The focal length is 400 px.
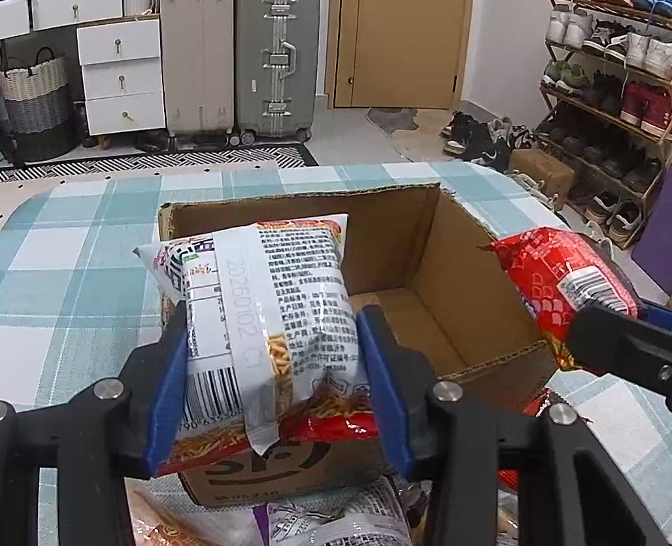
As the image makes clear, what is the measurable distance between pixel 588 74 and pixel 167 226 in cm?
192.4

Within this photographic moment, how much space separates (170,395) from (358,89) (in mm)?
2442

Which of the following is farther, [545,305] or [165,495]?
[165,495]

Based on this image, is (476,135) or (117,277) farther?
(476,135)

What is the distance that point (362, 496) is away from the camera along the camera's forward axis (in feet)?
0.590

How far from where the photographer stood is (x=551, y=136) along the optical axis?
1589 mm

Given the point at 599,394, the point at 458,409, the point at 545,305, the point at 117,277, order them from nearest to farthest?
the point at 458,409 < the point at 545,305 < the point at 599,394 < the point at 117,277

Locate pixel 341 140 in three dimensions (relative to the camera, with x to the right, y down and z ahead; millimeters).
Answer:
(35, -639, 1877)

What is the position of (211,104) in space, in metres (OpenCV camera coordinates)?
(-0.524, -0.712, 1.547)

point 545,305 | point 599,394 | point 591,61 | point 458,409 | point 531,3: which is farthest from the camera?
point 531,3

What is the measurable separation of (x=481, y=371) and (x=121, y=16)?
1.696 meters

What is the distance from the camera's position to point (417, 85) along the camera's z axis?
235.7 cm

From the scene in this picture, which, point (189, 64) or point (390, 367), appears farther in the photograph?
point (189, 64)

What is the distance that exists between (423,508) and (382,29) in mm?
2420

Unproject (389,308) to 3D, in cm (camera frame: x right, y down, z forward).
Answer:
(4.3, 2.9, 32.0)

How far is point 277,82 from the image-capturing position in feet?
5.070

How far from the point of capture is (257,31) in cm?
138.7

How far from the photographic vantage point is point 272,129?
1677 mm

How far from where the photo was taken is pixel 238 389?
0.102m

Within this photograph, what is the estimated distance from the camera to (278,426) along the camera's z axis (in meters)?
0.114

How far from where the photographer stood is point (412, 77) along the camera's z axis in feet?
7.566

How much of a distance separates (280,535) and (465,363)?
0.177m
